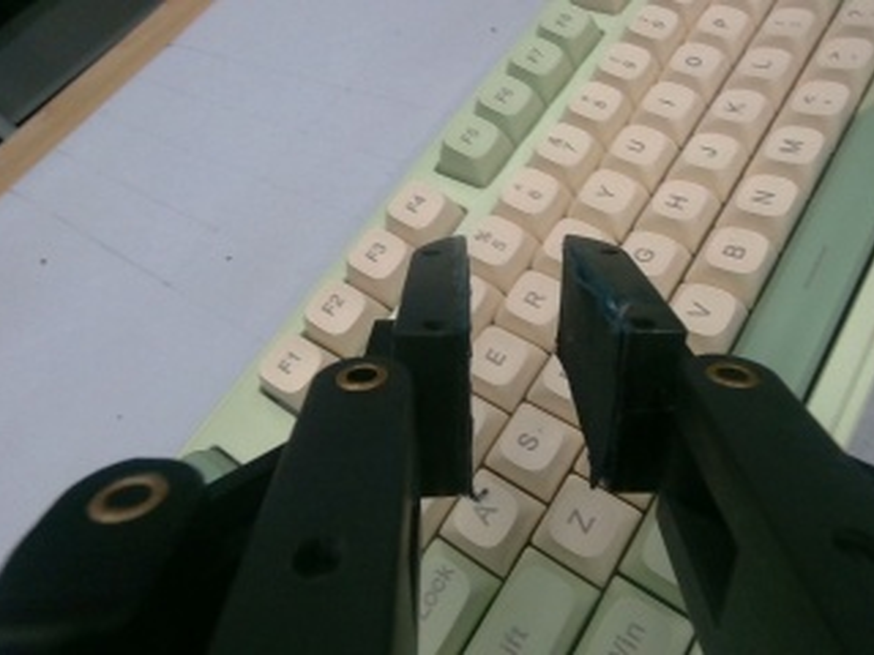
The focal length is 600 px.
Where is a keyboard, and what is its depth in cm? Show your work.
Position in the image: (736, 135)
Edges: (453, 116), (854, 423)
Size in pixels = sqrt((854 - 453)**2 + (423 - 116)**2) = 505 px
Real size ~ 13.6 cm
Depth = focal length * real size / size in pixels = 600 * 13.6 / 505 = 16.2 cm
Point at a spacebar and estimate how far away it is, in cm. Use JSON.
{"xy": [796, 320], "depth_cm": 13.5}
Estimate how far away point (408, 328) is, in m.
0.08
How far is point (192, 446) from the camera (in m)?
0.16
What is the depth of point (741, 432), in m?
0.07
